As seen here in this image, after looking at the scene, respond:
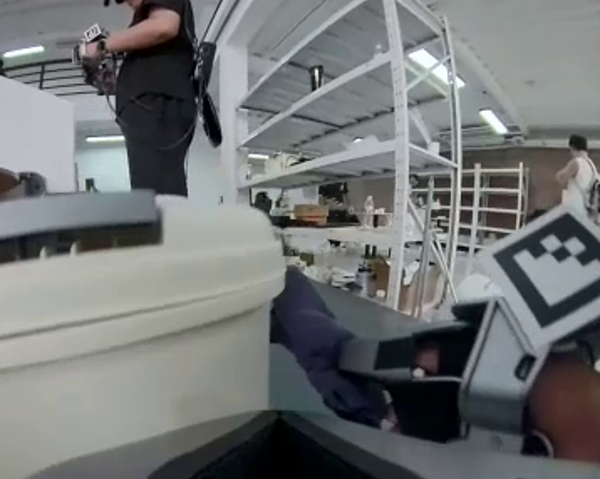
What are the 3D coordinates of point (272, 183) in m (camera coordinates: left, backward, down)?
(0.246, -2.306, -0.515)

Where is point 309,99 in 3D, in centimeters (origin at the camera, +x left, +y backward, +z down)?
(-6.8, -152.3, -87.3)

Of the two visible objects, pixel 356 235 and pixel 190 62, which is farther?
pixel 356 235

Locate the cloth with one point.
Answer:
[312, 340]

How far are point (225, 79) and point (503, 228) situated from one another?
582.1 cm

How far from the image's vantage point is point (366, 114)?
183.9cm

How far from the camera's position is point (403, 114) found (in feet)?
3.40

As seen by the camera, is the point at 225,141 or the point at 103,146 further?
the point at 103,146

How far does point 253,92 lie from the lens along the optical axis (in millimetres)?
2185

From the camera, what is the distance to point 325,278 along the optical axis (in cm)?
188.6

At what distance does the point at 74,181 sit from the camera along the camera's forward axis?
2419 mm

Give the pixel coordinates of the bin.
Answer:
(71, 324)

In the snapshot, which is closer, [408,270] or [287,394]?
[287,394]

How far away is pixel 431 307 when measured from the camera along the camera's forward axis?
1.42 metres

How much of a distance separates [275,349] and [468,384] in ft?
2.44

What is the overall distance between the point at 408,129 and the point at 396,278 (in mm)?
651

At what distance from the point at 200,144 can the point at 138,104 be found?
5077 mm

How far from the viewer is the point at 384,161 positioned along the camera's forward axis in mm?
1401

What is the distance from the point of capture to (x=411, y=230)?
3.986ft
